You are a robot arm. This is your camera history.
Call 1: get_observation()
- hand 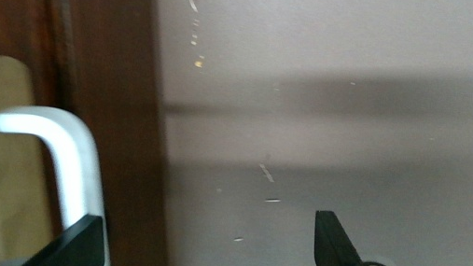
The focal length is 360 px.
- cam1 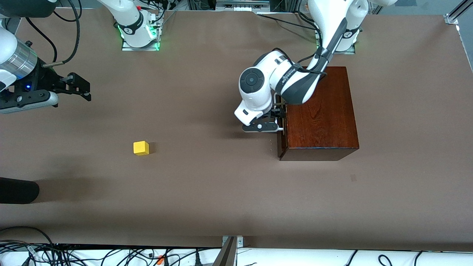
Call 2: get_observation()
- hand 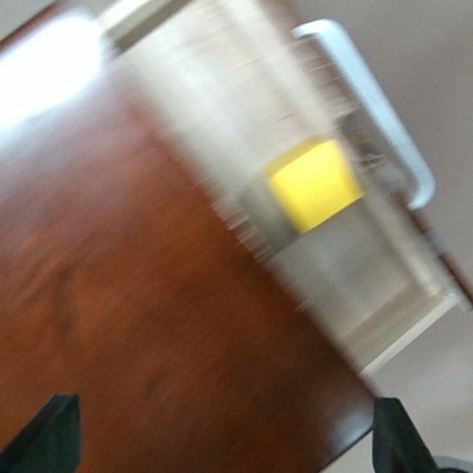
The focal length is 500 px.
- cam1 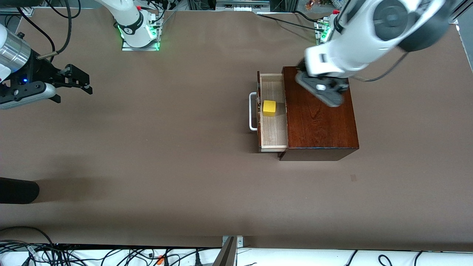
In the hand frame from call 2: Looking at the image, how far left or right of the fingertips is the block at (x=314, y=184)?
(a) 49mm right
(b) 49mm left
(a)
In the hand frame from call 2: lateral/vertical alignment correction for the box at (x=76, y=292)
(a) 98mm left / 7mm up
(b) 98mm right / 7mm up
(a)
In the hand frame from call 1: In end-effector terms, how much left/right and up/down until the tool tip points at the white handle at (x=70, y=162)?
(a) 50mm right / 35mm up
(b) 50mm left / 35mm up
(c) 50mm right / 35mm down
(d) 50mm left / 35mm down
(b)
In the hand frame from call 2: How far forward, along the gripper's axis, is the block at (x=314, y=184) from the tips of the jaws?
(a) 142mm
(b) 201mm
(b)
